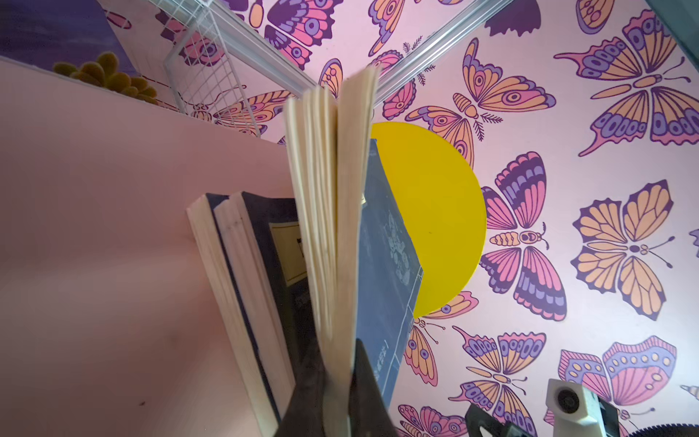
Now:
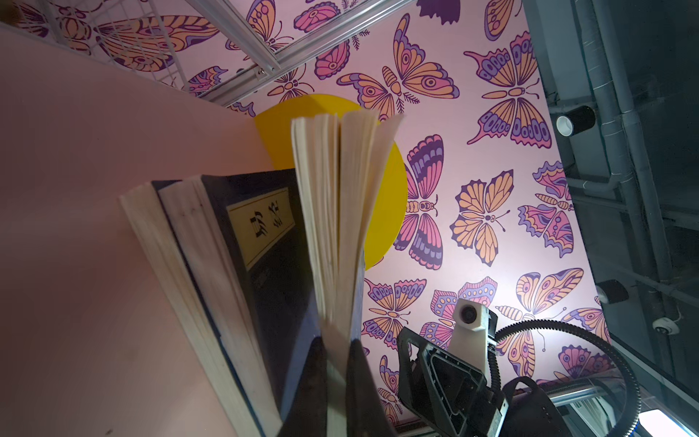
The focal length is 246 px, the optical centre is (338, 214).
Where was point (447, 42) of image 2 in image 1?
[530, 52]
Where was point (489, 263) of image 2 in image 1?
[653, 316]
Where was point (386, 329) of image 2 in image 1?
[493, 397]
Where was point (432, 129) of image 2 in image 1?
[525, 147]
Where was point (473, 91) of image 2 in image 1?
[576, 94]
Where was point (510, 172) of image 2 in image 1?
[662, 183]
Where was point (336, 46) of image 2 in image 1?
[402, 87]
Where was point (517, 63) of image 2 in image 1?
[639, 49]
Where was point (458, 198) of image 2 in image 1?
[577, 224]
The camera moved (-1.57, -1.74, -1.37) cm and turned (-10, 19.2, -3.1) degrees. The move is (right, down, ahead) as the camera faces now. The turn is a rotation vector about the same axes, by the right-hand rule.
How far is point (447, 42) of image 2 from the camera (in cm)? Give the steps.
Same point in image 1: (530, 52)
Lens distortion: small, but non-square pixels can throw off triangulation
Depth ≈ 53.5 cm
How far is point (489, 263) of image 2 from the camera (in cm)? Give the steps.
Same point in image 1: (653, 316)
Lens distortion: small
Corrected for the turn = (653, 316) rotated by (10, -19.2, 3.1) degrees = (485, 259)
Shift in x = 485 − 489 = -4 px, too small to triangulate
Depth ≈ 62.5 cm
